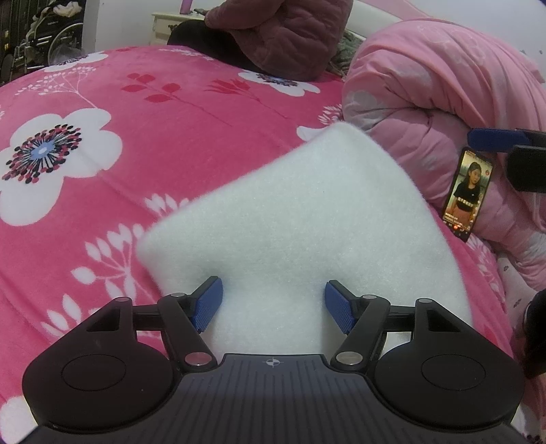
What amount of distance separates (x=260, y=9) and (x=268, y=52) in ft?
0.456

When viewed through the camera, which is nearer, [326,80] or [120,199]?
[120,199]

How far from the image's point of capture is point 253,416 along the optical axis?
0.042 metres

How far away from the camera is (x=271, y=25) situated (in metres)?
0.561

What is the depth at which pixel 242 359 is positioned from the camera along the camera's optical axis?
6.2 cm

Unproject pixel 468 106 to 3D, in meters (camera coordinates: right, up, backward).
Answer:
(0.311, 0.191, -0.291)

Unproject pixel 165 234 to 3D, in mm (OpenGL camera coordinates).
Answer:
(-67, -5, -147)

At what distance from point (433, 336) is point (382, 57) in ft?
1.318

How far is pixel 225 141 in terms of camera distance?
1.089 ft

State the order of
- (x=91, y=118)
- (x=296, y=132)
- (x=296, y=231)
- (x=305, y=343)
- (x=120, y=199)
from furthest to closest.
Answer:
(x=296, y=132) → (x=91, y=118) → (x=120, y=199) → (x=296, y=231) → (x=305, y=343)

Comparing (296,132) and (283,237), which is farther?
(296,132)

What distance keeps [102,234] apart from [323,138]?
0.697ft

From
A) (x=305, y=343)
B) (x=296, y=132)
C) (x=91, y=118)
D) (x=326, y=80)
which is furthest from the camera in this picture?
(x=326, y=80)

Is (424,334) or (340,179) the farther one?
(340,179)

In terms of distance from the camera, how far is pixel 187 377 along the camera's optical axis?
53 mm

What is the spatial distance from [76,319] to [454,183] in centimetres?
52.3

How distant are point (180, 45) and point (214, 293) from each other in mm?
918

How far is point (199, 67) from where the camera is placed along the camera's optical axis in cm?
55.8

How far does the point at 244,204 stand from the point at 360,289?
93 mm

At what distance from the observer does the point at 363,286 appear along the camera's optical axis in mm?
154

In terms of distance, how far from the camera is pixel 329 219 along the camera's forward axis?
172 mm

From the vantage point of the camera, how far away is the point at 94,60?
443 millimetres

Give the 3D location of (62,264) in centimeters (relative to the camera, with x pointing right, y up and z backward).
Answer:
(-17.2, -3.1, -15.3)
